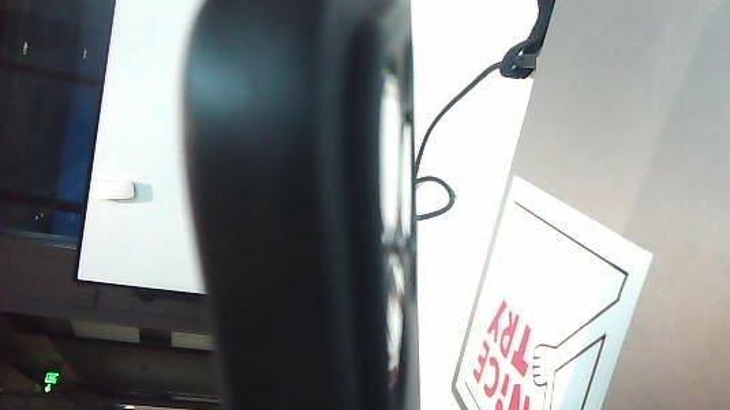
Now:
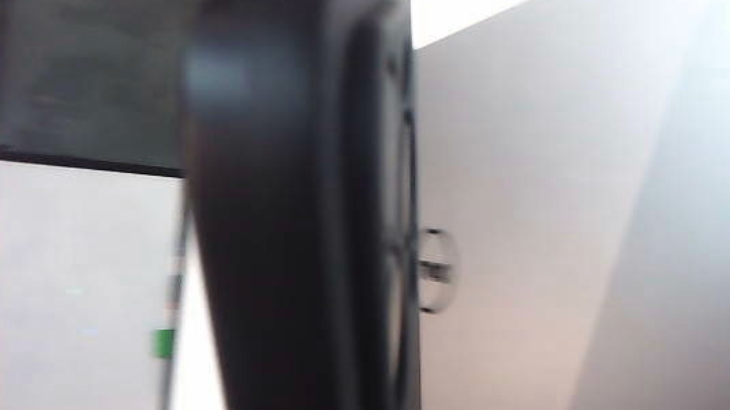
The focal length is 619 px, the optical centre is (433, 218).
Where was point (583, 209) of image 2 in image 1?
out of view
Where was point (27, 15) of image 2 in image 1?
out of view
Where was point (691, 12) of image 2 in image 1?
out of view
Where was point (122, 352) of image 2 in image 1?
hidden
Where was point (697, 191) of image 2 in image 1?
out of view
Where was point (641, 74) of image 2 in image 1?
out of view
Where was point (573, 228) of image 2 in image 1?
out of view
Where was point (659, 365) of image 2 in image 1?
out of view
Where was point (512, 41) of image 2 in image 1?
out of view
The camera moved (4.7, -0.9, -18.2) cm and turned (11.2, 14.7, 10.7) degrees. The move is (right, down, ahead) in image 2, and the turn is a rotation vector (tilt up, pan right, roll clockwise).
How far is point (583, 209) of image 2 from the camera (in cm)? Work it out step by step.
Match in image 1: out of view, so can't triangulate
Estimated depth ≈ 21.3 cm
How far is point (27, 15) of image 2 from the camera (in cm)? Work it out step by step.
Match in image 1: out of view, so can't triangulate
Estimated depth ≈ 241.3 cm
